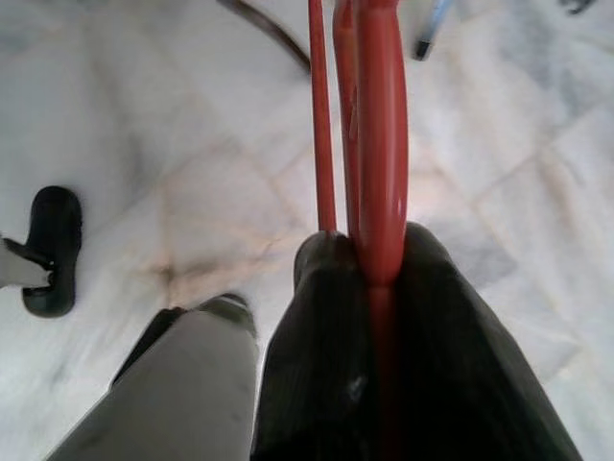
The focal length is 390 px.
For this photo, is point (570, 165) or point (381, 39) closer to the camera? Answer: Point (381, 39)
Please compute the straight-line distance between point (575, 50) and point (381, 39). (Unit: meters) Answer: 0.958 m
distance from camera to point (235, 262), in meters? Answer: 0.621 m
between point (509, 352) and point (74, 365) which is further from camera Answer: Point (74, 365)
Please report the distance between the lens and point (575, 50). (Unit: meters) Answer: 0.789 m
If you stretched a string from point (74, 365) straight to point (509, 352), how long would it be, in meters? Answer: 0.669 m
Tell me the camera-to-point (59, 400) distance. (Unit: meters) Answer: 0.572 m
